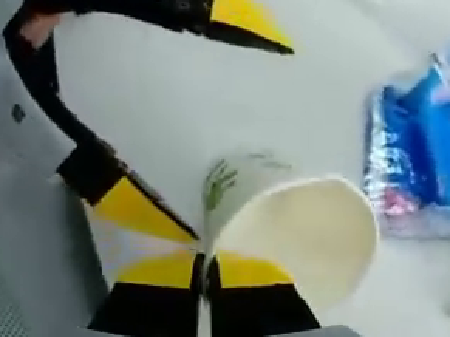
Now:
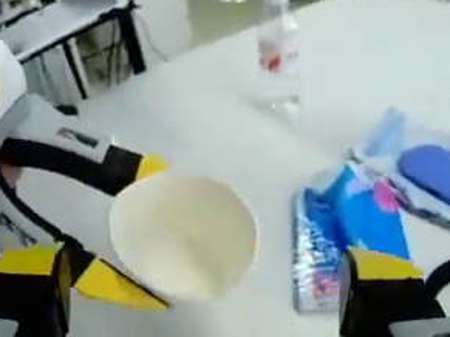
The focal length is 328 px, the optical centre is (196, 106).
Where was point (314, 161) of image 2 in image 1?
[395, 58]
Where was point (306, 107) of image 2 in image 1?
out of view
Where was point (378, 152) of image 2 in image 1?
out of view
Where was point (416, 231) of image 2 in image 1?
out of view
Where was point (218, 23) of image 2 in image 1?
out of view
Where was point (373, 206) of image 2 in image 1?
out of view
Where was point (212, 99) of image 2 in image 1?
out of view
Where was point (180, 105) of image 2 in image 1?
out of view
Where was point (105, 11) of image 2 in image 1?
out of view
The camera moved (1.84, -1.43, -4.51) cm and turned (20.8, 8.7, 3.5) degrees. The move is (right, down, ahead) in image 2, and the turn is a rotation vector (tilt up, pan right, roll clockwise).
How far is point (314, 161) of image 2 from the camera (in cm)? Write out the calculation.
In image 1: (395, 58)
Lens distortion: too large to triangulate
Estimated depth: about 36.5 cm
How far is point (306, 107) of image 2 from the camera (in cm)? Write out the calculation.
In image 1: out of view, so can't triangulate
Estimated depth: about 45.9 cm
